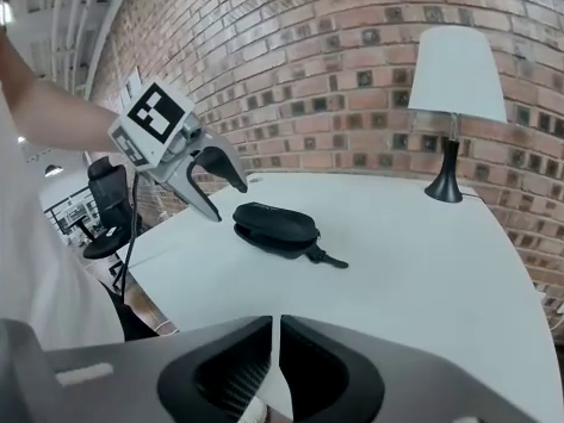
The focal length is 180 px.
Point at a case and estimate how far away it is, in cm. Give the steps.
Location: (277, 228)
Endpoints: (286, 257), (297, 211)
Size in pixels = √((297 - 286)² + (257 - 211)²) = 47 px
Physical size ≈ 7.0 cm
Distance = focal length × physical size / size in pixels = 180 × 7.0 / 47 = 26.8 cm
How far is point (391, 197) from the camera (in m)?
0.380
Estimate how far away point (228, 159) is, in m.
0.281
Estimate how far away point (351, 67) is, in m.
0.378
